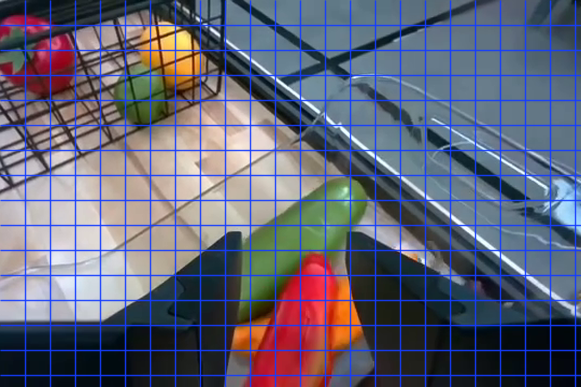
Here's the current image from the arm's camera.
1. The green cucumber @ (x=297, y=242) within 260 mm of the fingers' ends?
yes
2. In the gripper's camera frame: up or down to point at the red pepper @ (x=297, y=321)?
down
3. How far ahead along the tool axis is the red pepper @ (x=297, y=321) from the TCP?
45 mm
